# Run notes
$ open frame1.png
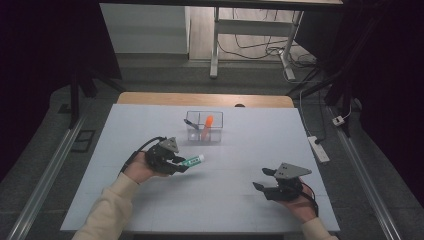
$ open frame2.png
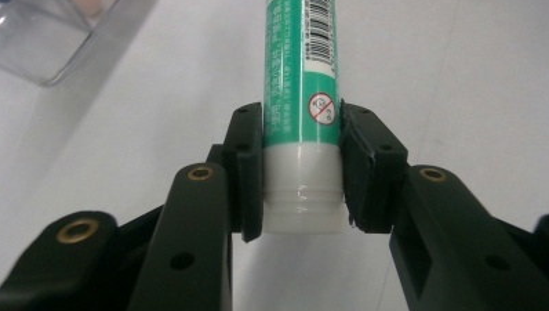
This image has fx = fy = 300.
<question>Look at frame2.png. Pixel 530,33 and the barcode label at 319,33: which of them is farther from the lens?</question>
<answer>Pixel 530,33</answer>
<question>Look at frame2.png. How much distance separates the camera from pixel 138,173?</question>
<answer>161 millimetres</answer>
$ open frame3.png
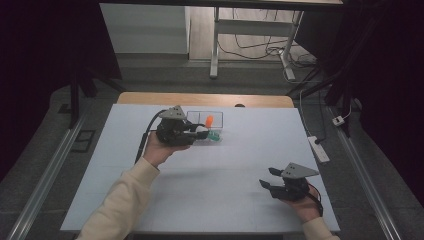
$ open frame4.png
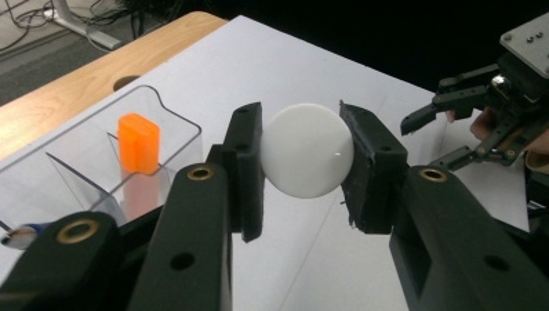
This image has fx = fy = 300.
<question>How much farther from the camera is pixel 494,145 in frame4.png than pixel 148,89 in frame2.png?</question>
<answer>96 millimetres</answer>
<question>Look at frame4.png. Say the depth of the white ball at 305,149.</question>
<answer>92 millimetres</answer>
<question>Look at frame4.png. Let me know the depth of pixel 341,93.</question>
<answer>442 millimetres</answer>
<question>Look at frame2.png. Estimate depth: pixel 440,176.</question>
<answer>75 millimetres</answer>
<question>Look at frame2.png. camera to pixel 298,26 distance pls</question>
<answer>90 millimetres</answer>
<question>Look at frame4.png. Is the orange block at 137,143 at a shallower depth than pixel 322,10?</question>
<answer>Yes</answer>
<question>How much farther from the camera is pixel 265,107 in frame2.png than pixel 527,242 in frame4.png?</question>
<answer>30 millimetres</answer>
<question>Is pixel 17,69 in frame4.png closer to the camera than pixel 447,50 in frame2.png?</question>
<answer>No</answer>
